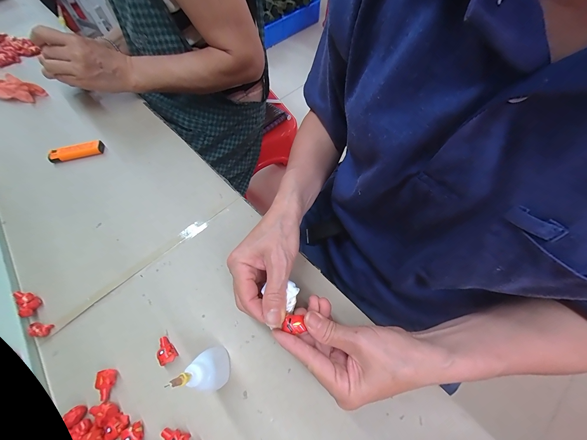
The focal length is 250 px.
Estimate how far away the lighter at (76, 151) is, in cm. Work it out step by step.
Edge pixels: (47, 157), (104, 146)
Real size ≈ 9.6 cm
Size in pixels = √((104 - 47)² + (157 - 146)²) = 58 px
Distance from the camera = focal length · real size / size in pixels = 250 · 9.6 / 58 = 41.4 cm
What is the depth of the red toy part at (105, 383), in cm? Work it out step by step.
Edge pixels: (111, 368), (102, 403)
Real size ≈ 3.6 cm
Size in pixels = √((111 - 102)² + (403 - 368)²) = 36 px
Distance from the camera = focal length · real size / size in pixels = 250 · 3.6 / 36 = 25.0 cm
